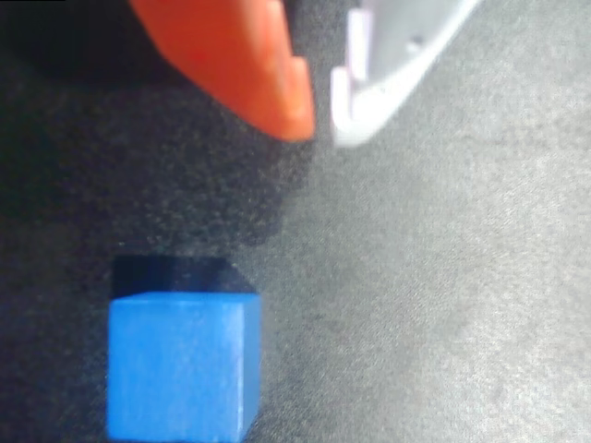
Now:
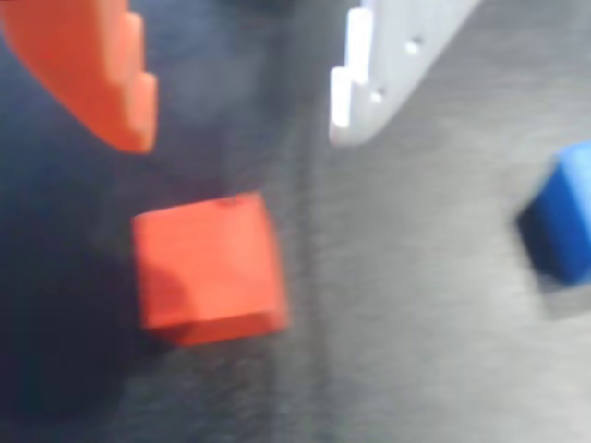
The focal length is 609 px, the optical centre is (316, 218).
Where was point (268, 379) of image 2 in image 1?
out of view
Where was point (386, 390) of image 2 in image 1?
out of view
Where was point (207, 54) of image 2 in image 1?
out of view
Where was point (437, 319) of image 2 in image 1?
out of view
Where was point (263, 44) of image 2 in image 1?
out of view
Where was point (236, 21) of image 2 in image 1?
out of view
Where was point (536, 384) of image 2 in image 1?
out of view
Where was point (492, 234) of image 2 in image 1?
hidden
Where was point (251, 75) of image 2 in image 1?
out of view
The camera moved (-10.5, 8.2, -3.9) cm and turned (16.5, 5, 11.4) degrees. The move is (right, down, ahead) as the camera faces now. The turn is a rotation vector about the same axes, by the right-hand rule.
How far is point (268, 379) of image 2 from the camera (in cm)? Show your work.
Match in image 1: out of view, so can't triangulate
Estimated depth ≈ 16.5 cm
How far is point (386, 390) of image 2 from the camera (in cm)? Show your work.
Match in image 1: out of view, so can't triangulate
Estimated depth ≈ 16.3 cm
